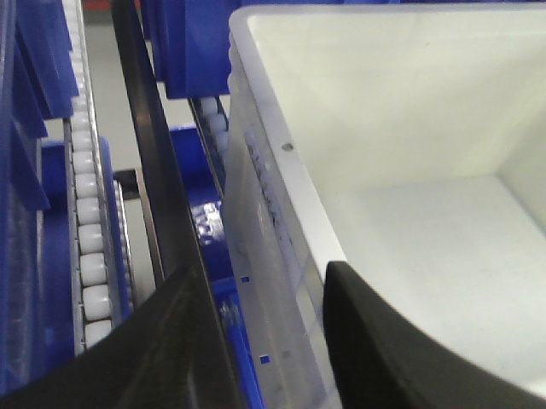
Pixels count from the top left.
Measured from the fingertips, the bin located at 409,129 is 0.365 metres away.
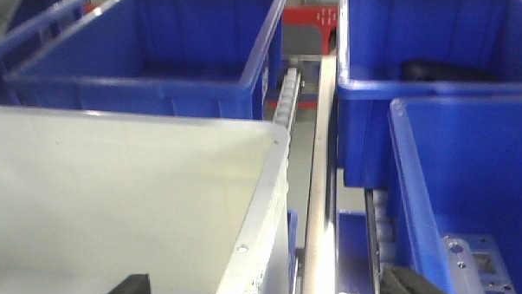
Measured from the fingertips, the bin located at 123,191 is 0.342 metres away.
